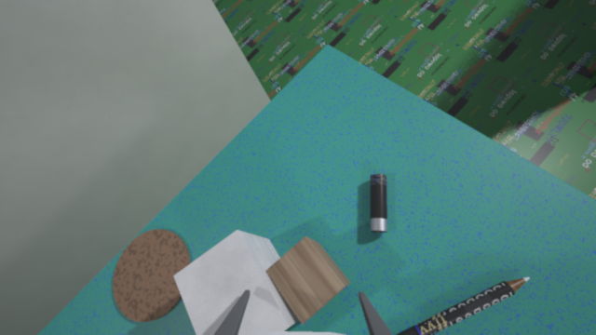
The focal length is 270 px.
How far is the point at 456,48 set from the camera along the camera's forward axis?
1169 millimetres

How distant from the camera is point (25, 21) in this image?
1.249 feet

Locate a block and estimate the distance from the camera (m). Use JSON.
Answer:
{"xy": [307, 278], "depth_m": 0.185}

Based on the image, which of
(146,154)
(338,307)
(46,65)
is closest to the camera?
(338,307)

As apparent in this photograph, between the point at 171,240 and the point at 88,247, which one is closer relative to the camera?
the point at 171,240

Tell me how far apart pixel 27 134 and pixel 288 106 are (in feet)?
1.561

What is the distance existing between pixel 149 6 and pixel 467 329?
616 millimetres

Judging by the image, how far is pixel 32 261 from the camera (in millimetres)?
623

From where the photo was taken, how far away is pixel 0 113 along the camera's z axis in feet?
1.388

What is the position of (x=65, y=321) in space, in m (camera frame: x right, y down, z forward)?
(-0.240, 0.159, 0.282)

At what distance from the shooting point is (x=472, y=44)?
1.159 meters

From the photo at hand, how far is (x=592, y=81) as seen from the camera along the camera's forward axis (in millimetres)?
995

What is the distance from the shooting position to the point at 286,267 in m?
0.191

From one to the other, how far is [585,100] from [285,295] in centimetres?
134.5

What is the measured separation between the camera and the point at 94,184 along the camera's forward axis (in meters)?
0.613

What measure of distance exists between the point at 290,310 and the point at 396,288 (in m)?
0.092

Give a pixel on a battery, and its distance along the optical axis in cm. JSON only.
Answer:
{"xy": [378, 204], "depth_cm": 23.3}

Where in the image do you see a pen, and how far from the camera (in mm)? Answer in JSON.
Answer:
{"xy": [466, 308], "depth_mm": 198}

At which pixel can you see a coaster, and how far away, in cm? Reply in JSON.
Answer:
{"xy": [150, 274], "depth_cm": 27.3}

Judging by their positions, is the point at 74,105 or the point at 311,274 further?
the point at 74,105

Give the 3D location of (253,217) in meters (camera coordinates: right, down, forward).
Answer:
(-0.044, 0.049, 0.272)
